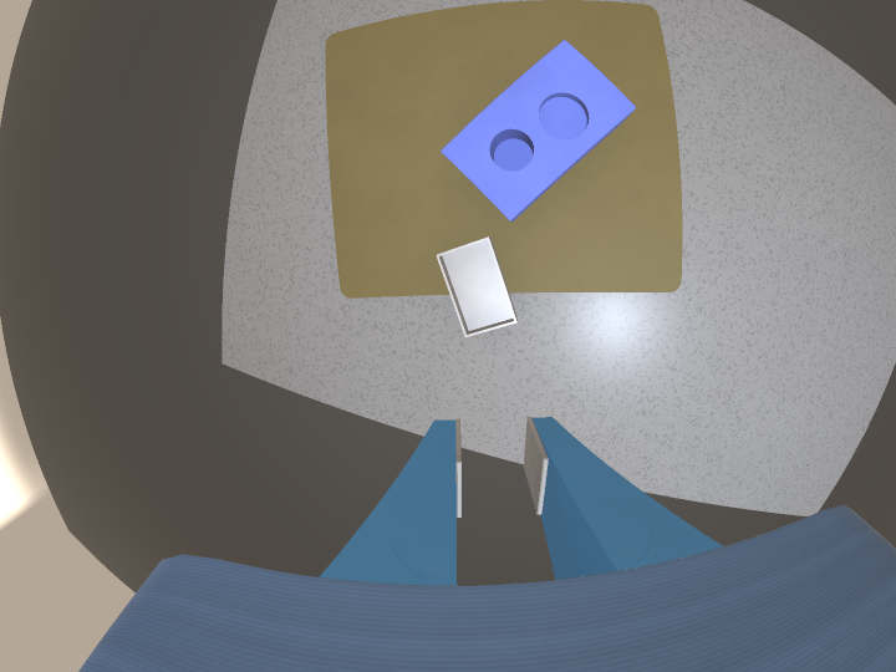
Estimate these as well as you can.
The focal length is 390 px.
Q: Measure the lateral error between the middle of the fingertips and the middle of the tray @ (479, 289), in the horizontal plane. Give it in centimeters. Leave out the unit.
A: 4.3
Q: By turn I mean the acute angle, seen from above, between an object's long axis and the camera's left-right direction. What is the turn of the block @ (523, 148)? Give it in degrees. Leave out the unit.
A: 45
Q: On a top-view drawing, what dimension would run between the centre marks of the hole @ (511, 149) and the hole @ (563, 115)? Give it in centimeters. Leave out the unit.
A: 5.4
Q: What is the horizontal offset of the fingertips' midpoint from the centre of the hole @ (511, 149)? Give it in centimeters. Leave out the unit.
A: 12.1
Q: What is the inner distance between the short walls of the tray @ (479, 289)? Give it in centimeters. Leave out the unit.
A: 8.5
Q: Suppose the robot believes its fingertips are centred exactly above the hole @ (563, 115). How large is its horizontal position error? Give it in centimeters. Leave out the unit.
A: 15.7
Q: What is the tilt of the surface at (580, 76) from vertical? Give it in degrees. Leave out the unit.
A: 90
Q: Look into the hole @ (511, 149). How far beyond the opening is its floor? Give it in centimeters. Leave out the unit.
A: 4.0
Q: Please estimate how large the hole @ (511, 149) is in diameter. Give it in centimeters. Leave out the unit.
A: 3.7
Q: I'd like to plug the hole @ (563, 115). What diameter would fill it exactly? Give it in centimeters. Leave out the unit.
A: 4.3
